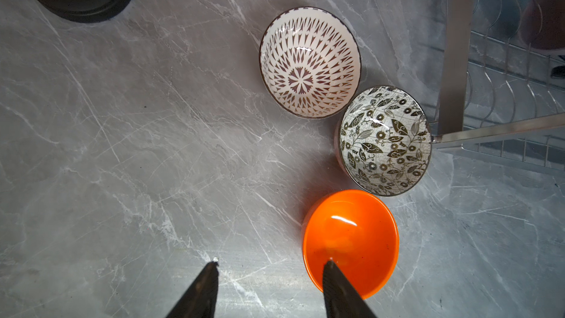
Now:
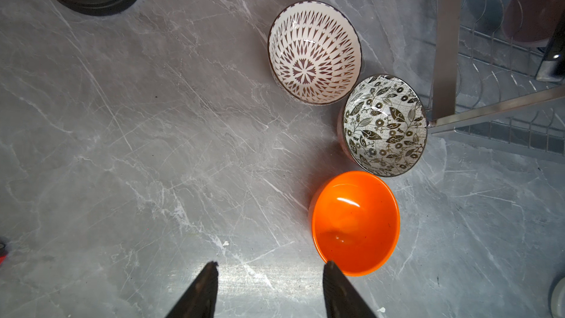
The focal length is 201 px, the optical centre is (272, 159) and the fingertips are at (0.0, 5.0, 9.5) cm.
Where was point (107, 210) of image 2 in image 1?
[93, 223]
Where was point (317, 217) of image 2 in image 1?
[309, 236]
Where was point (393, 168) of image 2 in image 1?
[393, 186]
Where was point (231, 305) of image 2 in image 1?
out of view
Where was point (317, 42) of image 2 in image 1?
[314, 50]
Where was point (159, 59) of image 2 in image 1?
[148, 67]
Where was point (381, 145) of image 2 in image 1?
[382, 159]
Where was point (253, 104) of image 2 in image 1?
[246, 114]
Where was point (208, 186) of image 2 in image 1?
[197, 200]
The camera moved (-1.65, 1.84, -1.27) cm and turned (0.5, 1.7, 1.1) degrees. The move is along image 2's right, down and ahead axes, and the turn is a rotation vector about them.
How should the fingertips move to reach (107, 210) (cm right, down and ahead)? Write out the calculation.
Match in image 1: (93, 223)
Lens distortion: small
With the camera's turn undone = (93, 223) rotated by (-0.5, -1.7, -1.1) degrees = (83, 230)
Parallax in x = 83 - 107 = -24 px
Pixels from centre = 83 - 272 = -189 px
Depth = (focal length * move right - pixels from centre * move ahead) / parallax = (201 * (-1.65) - (-189) * (-1.27)) / (-24) = (-331.65 - 240.03) / (-24) = -571.68 / (-24) = 23.8 cm
Right of the camera: about -19.5 cm
Down from the camera: about 5.7 cm
From the fingertips = (right, down, depth) - fingertips = (-19.5, 5.7, 23.8) - (0.0, 5.0, 9.5) = (-19.5, 0.7, 14.3) cm
Would closing now pinch that exact spot? no
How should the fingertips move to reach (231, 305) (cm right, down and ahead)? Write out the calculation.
Match in image 1: out of view, so can't triangulate
Estimated depth: about 25.5 cm
Right of the camera: about -5.1 cm
Down from the camera: about 17.4 cm
From the fingertips = (right, down, depth) - fingertips = (-5.1, 17.4, 25.5) - (0.0, 5.0, 9.5) = (-5.1, 12.4, 16.0) cm
Would closing now pinch that exact spot? no
